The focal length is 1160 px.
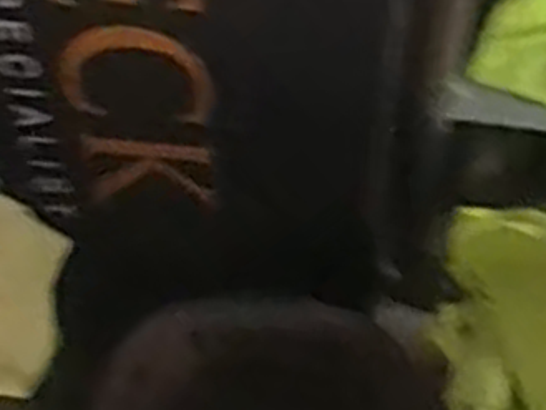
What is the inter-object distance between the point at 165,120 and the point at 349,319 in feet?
1.194

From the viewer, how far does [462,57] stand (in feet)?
4.635

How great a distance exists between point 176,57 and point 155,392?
50.1 cm

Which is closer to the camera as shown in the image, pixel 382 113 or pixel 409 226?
pixel 382 113

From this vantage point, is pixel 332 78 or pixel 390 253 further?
pixel 390 253

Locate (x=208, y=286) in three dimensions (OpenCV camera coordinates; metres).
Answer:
(-0.081, 0.102, 1.453)

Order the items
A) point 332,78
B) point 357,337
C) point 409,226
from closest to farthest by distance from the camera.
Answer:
1. point 332,78
2. point 357,337
3. point 409,226

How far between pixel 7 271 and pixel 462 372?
1.607ft

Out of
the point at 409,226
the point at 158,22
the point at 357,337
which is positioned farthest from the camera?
the point at 409,226

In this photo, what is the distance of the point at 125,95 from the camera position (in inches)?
48.42

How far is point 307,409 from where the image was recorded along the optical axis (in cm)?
145.6

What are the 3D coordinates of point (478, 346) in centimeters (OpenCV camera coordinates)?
(21.8, 15.0, 123.7)

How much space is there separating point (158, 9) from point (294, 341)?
49.7cm

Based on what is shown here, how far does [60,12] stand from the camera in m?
1.172

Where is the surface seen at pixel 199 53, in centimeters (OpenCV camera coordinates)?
(-7.5, -15.5, 120.1)

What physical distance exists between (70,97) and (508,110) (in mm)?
537

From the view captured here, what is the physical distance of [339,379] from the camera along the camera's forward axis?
1.442 meters

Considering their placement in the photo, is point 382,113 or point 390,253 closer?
point 382,113

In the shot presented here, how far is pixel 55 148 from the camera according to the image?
4.364 ft

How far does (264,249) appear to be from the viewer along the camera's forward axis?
4.684ft

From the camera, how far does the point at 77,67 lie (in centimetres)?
120.4

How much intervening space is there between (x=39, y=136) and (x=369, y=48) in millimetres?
384

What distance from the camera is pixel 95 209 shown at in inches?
55.74
